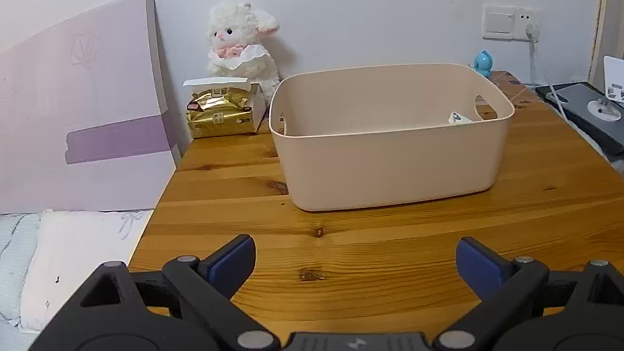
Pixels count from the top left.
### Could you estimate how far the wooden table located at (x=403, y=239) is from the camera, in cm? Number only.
38.6

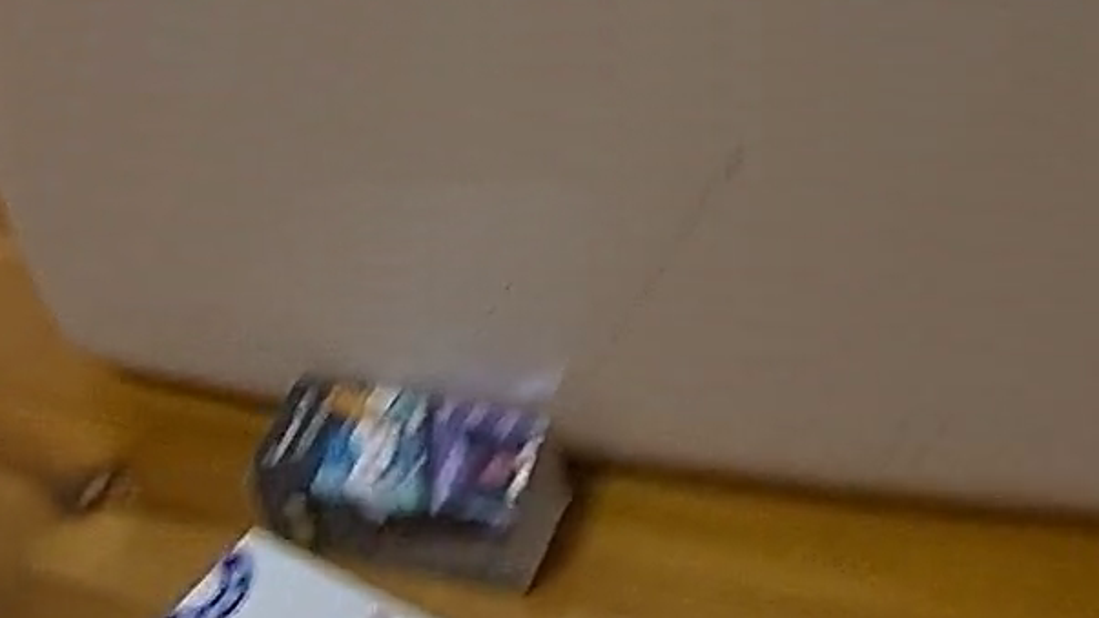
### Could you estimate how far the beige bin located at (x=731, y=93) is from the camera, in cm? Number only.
18.3

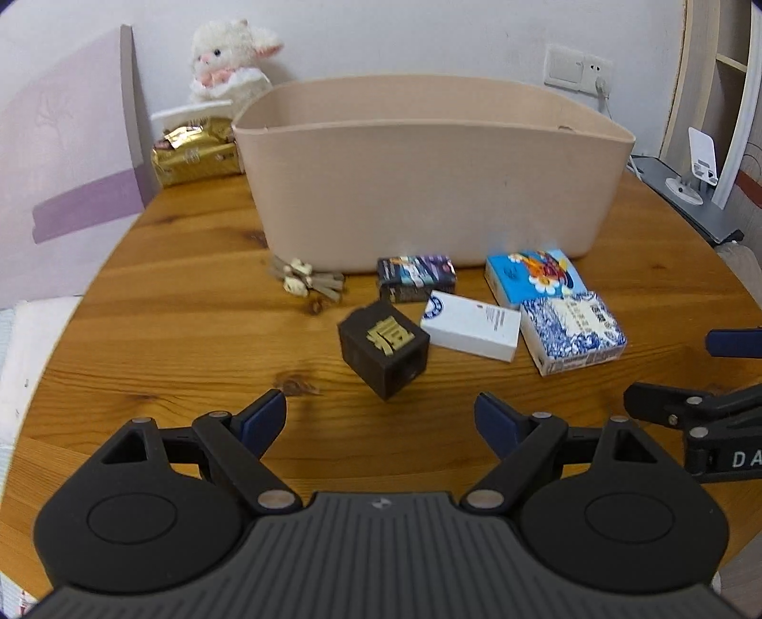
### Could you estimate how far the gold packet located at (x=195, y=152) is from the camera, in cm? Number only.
39.0

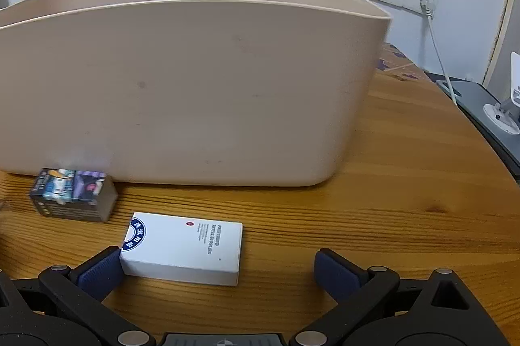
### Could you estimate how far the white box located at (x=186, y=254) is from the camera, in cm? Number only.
14.0

